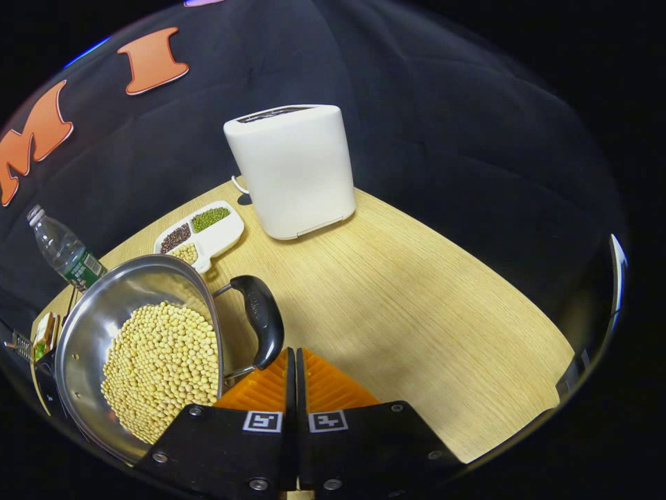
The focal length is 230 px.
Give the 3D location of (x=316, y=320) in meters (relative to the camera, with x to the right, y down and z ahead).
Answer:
(-0.012, 0.068, 0.180)

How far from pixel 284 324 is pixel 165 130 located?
52.9cm

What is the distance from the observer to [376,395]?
0.412 feet

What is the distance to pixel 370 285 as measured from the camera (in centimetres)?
20.1

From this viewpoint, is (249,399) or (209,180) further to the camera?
(209,180)

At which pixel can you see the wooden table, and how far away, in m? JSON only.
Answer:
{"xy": [402, 312], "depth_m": 0.175}

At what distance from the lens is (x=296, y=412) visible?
0.070 m

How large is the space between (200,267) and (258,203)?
0.362 ft

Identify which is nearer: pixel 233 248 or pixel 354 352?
pixel 354 352

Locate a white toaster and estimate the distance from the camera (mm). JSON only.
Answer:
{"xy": [291, 170], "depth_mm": 192}

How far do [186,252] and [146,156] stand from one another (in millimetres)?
344

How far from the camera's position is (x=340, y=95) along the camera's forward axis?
49.8cm

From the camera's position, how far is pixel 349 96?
50.5 centimetres

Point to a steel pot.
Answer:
[87, 333]

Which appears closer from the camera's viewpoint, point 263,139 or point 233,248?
point 263,139

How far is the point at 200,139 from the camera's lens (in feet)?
1.293

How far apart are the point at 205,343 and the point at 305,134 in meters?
0.231

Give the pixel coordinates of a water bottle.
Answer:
[62,253]

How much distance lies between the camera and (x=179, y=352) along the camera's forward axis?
14.7cm

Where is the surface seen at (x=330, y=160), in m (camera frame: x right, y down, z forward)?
(0.001, -0.098, 0.200)

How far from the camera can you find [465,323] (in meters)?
0.157
